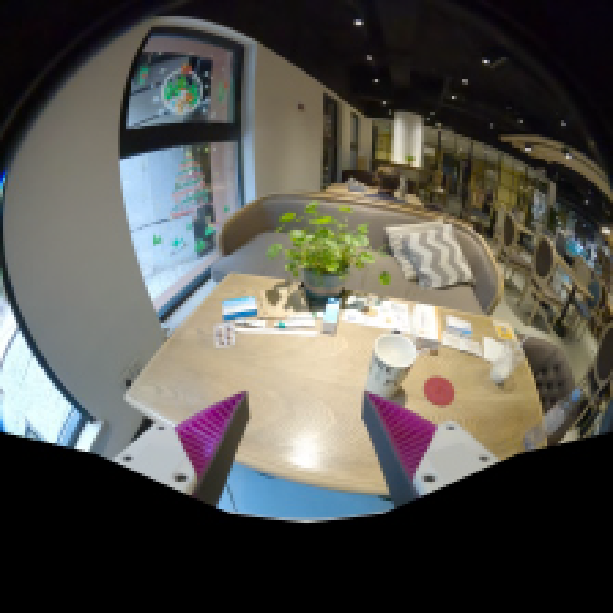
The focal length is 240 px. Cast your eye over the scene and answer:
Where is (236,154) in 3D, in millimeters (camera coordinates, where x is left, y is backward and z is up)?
(575, -1587, 1214)

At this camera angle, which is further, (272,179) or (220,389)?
(272,179)

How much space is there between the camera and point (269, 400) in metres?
0.487

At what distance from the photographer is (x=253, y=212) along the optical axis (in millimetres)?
1611

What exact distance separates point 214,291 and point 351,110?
537.9 centimetres

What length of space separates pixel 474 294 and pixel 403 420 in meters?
1.549

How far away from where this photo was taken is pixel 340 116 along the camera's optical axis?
3.484m

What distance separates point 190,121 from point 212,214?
2.433 ft

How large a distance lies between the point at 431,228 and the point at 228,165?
61.01 inches

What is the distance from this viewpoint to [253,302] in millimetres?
723

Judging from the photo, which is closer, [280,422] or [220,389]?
[280,422]

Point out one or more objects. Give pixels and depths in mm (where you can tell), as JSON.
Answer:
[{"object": "potted plant", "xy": [327, 253], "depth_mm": 662}, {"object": "wooden table", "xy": [288, 384], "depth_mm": 526}, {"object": "pale cup", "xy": [395, 359]}]

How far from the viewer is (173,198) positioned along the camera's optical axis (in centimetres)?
115.8

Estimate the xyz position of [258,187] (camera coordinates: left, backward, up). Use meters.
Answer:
(0.427, -1.861, 1.017)

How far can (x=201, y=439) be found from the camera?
88 millimetres

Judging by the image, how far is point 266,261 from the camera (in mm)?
1360

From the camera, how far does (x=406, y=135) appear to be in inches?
148.41

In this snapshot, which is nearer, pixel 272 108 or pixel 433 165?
pixel 272 108
